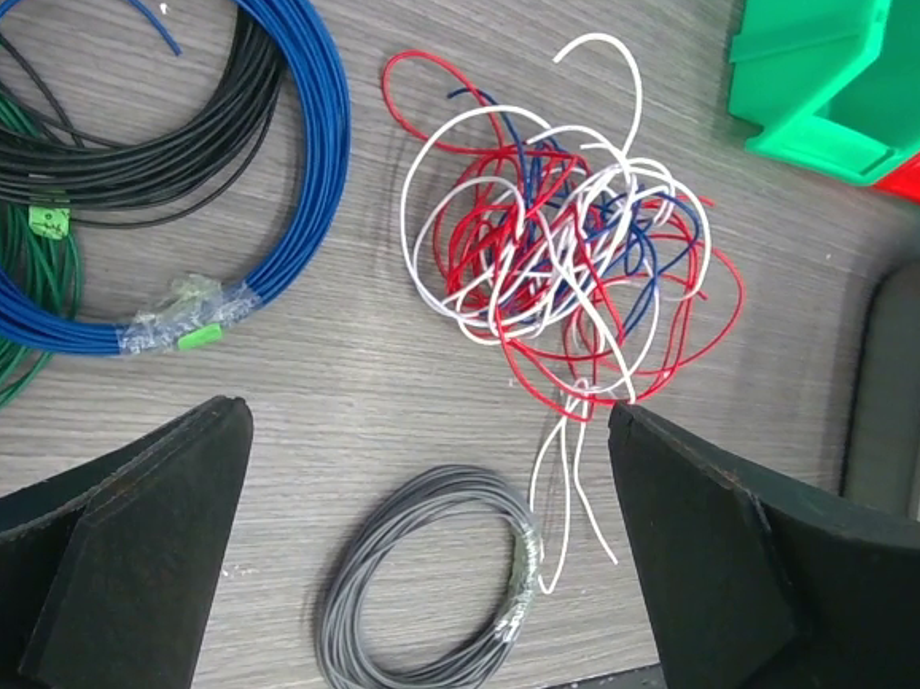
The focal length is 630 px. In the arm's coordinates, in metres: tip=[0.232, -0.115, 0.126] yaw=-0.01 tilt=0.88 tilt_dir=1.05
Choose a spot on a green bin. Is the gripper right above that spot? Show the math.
Green bin: at (839, 50)
Where the gripper would land: (284, 349)
Offset right in the image: about 0.250 m
Offset up in the image: about 0.134 m
Image right, in the arm's axes = (cos(yaw), sin(yaw)) = (cos(-0.01), sin(-0.01)) = (1.000, -0.010)
Image up, in the arm's axes = (-sin(yaw), cos(yaw)) = (0.010, 1.000)
Move = offset right * image right + offset up * image up = 0.250 * (1.000, -0.010) + 0.134 * (0.010, 1.000) = (0.251, 0.132) m
Goal = tip + move = (0.232, -0.115) + (0.251, 0.132) = (0.483, 0.017) m
Distance to move = sqrt(0.251^2 + 0.132^2) = 0.284 m
Lined up (within 0.02 m)? 0.284 >= 0.02, so no
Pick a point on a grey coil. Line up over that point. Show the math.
Grey coil: at (449, 490)
Where the gripper would land: (284, 349)
Offset right in the image: about 0.072 m
Offset up in the image: about -0.070 m
Image right, in the arm's axes = (cos(yaw), sin(yaw)) = (cos(-0.01), sin(-0.01)) = (1.000, -0.010)
Image up, in the arm's axes = (-sin(yaw), cos(yaw)) = (0.010, 1.000)
Move = offset right * image right + offset up * image up = 0.072 * (1.000, -0.010) + (-0.070) * (0.010, 1.000) = (0.071, -0.071) m
Goal = tip + move = (0.232, -0.115) + (0.071, -0.071) = (0.303, -0.186) m
Distance to move = sqrt(0.071^2 + (-0.071)^2) = 0.100 m
Lined up before moving (within 0.02 m)? 0.100 >= 0.02, so no
